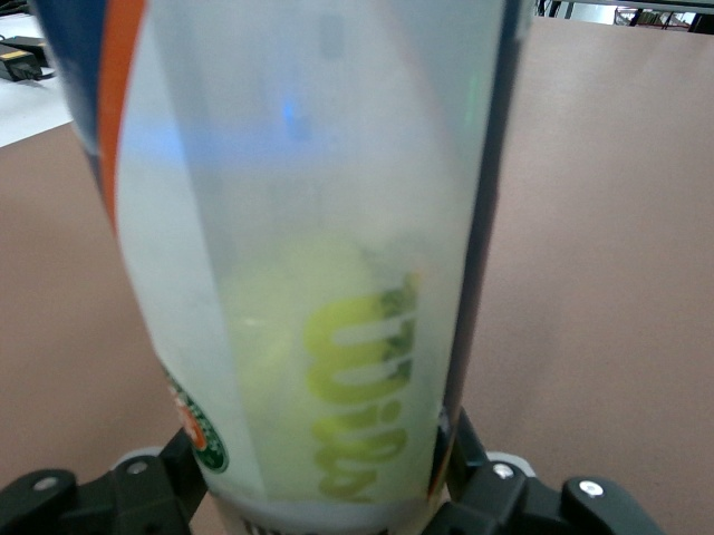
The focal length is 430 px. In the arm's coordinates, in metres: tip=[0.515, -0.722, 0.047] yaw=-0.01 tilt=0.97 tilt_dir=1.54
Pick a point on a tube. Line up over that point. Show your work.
Tube: pixel (314, 256)
Going straight down, the gripper lands at: (337, 489)
Offset right in the image: about 0.002 m
Offset up in the image: about -0.032 m (measured parallel to the ground, though from here the point appears above the landing spot)
Image right, in the arm's axes = (cos(yaw), sin(yaw)) = (cos(-0.01), sin(-0.01)) = (1.000, -0.010)
Image up, in the arm's axes = (-sin(yaw), cos(yaw)) = (0.010, 1.000)
Move = offset right * image right + offset up * image up = 0.002 * (1.000, -0.010) + (-0.032) * (0.010, 1.000) = (0.002, -0.032) m
New position = tip + move = (0.515, -0.722) + (0.002, -0.032) = (0.517, -0.754) m
Distance to move = sqrt(0.002^2 + (-0.032)^2) = 0.032 m
Lined up already (within 0.02 m)? 0.032 >= 0.02, so no
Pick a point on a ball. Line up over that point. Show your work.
Ball: pixel (302, 322)
Going straight down, the gripper lands at: (337, 489)
Offset right in the image: about -0.001 m
Offset up in the image: about -0.035 m (measured parallel to the ground, though from here the point appears above the landing spot)
Image right, in the arm's axes = (cos(yaw), sin(yaw)) = (cos(-0.01), sin(-0.01)) = (1.000, -0.010)
Image up, in the arm's axes = (-sin(yaw), cos(yaw)) = (0.010, 1.000)
Move = offset right * image right + offset up * image up = -0.001 * (1.000, -0.010) + (-0.035) * (0.010, 1.000) = (-0.001, -0.035) m
New position = tip + move = (0.515, -0.722) + (-0.001, -0.035) = (0.514, -0.757) m
Distance to move = sqrt((-0.001)^2 + (-0.035)^2) = 0.035 m
Lined up already (within 0.02 m)? 0.035 >= 0.02, so no
